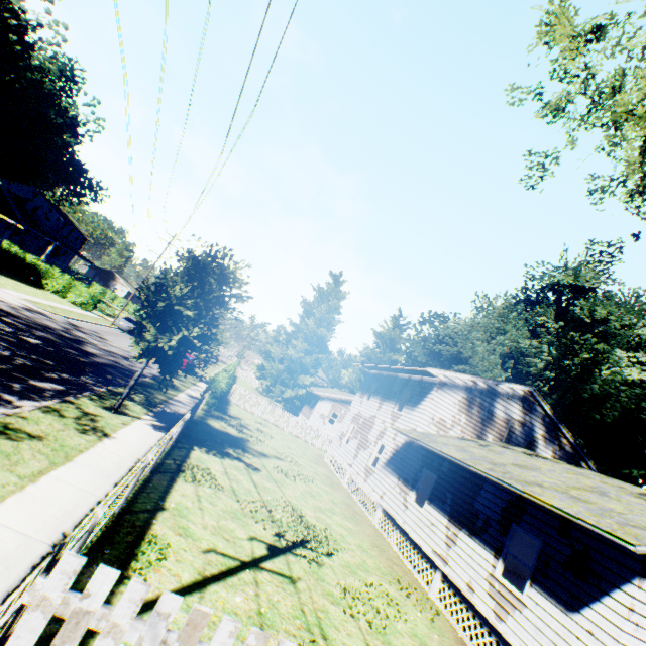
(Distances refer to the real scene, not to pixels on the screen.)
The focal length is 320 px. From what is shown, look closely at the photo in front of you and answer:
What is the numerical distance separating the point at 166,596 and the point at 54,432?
24.9 feet

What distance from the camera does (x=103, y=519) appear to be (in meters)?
5.65

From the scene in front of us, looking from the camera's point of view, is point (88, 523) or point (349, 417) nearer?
point (88, 523)

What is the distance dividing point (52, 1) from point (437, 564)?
236ft

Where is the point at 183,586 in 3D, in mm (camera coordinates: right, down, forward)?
(-2490, 4702, 5754)

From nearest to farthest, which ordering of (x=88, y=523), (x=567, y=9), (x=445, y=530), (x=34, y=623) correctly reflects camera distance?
1. (x=34, y=623)
2. (x=88, y=523)
3. (x=445, y=530)
4. (x=567, y=9)

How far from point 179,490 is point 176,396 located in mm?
11119

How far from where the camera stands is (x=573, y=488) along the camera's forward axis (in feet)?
32.8

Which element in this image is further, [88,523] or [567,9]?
[567,9]

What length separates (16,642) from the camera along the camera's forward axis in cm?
252

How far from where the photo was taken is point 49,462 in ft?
22.6

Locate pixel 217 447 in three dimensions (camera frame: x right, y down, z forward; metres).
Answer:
(-4.68, 5.53, 14.32)

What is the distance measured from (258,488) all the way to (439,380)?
34.8 ft

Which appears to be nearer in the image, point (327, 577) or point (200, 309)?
point (327, 577)

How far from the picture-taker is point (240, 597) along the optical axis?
628 centimetres

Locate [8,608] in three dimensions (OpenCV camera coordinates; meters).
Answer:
(-2.73, 2.48, 2.81)

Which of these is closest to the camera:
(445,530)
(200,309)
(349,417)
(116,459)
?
(116,459)

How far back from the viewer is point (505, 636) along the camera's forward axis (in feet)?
27.5

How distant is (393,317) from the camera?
48812mm

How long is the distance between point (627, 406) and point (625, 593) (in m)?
25.0

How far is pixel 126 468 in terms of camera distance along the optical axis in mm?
8336

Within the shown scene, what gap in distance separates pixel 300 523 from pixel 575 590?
7.69 metres

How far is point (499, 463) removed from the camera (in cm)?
1177
